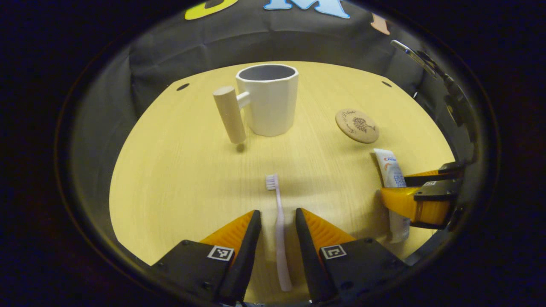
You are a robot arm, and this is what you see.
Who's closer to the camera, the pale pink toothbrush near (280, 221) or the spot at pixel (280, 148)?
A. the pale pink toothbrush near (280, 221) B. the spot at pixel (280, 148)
A.
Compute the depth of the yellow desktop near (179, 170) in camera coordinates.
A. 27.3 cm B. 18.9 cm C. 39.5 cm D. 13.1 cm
B.
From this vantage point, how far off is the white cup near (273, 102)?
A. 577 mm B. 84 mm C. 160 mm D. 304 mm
C.
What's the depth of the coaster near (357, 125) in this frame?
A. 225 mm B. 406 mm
A.
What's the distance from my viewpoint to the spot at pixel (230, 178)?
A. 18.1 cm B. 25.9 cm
A.
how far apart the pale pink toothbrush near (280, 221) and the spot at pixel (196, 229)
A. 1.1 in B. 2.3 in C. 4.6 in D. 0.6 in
C.
